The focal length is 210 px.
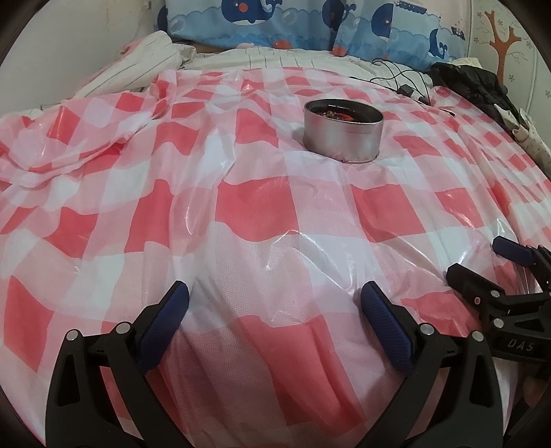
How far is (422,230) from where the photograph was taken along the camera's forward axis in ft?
0.47

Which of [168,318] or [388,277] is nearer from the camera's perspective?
[168,318]

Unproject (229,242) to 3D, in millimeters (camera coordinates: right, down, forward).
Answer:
(-24, 10, 114)

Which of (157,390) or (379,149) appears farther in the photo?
(379,149)

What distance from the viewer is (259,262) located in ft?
0.37

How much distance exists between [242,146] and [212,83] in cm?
35.3

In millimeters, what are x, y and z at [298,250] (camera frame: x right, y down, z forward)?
(14, 15, 122)

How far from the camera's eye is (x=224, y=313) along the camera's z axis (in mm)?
93

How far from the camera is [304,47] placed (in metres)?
0.78

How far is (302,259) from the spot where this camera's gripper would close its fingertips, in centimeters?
2.5

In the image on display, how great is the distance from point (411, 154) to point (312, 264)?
20.8 cm

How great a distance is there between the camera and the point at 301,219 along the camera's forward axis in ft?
0.45

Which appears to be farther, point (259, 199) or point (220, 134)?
point (220, 134)

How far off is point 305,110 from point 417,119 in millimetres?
247

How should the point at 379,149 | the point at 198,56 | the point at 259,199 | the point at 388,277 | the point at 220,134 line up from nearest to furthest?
the point at 388,277
the point at 259,199
the point at 220,134
the point at 379,149
the point at 198,56

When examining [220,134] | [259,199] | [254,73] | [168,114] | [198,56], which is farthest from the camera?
[198,56]

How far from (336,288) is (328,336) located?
1.22 inches

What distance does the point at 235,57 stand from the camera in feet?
2.02

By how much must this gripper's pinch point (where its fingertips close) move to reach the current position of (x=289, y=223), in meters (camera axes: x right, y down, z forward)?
(0.010, -0.035, 0.003)

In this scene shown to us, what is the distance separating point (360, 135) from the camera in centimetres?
19.3

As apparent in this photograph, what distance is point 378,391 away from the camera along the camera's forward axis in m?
0.07

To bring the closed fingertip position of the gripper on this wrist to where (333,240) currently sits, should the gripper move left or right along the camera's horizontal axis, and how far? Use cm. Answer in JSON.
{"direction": "right", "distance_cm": 3.8}

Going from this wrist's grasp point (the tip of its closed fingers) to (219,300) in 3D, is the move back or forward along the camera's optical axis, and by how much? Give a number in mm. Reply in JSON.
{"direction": "back", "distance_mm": 33}

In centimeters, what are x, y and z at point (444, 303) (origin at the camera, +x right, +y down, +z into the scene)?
(10.7, 4.9, 9.5)

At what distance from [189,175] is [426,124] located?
0.38m

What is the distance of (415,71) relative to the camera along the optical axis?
0.66 meters

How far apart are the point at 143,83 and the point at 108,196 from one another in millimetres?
535
